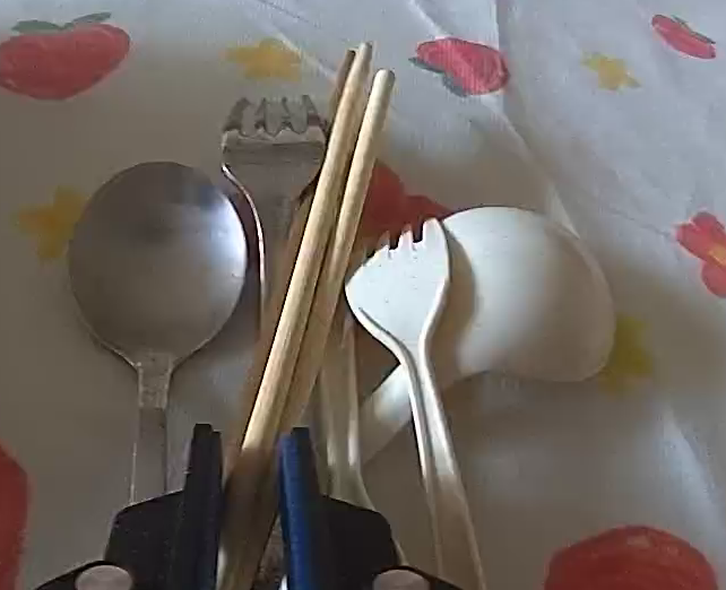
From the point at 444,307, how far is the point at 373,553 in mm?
64

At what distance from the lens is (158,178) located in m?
0.166

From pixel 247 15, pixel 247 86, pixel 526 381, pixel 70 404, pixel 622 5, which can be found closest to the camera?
pixel 70 404

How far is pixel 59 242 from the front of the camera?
0.545 feet

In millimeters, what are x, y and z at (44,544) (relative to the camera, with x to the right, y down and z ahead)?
(-62, 51, 122)

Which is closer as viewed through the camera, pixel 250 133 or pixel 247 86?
pixel 250 133

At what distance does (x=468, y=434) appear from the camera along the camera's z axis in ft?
0.506

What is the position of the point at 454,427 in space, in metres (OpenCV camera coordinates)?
(0.021, 0.030, 0.155)

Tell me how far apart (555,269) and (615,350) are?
0.037 metres

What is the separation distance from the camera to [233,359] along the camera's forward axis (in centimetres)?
15.5

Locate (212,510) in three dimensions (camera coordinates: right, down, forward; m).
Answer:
(-0.021, 0.031, 0.095)

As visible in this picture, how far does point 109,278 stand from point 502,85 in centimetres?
15.3

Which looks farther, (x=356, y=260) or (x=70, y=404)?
(x=356, y=260)

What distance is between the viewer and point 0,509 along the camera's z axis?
124 millimetres

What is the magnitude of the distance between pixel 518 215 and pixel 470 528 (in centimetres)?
7.5

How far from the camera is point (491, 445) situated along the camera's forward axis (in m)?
0.154

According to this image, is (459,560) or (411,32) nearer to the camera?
(459,560)

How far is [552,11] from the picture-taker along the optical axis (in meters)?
0.278

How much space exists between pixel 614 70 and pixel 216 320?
194 mm

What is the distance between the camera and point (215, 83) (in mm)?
212

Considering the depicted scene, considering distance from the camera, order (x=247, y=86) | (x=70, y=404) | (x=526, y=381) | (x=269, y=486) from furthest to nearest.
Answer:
(x=247, y=86)
(x=526, y=381)
(x=70, y=404)
(x=269, y=486)

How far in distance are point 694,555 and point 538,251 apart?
3.23 inches

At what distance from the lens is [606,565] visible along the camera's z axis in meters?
0.140
